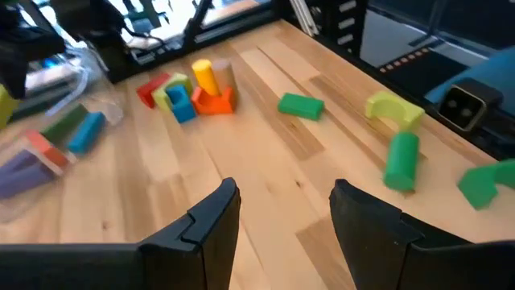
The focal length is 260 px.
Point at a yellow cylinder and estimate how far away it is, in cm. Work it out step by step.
Pixel: (203, 69)
Opposite edges: (200, 59), (210, 94)
Size in pixels = √((210 - 200)² + (94 - 59)²) = 36 px
Physical size ≈ 5.3 cm
Distance from the camera = focal length × physical size / size in pixels = 260 × 5.3 / 36 = 38.3 cm
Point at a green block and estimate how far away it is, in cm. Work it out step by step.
Pixel: (301, 105)
Opposite edges: (280, 101), (322, 111)
Size in pixels = √((322 - 280)² + (111 - 101)²) = 43 px
Physical size ≈ 6.1 cm
Distance from the camera = focal length × physical size / size in pixels = 260 × 6.1 / 43 = 36.9 cm
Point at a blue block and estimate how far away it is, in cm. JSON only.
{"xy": [183, 109], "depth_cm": 38.6}
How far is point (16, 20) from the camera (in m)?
0.26
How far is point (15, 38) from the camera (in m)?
0.24
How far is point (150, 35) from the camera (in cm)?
55.7
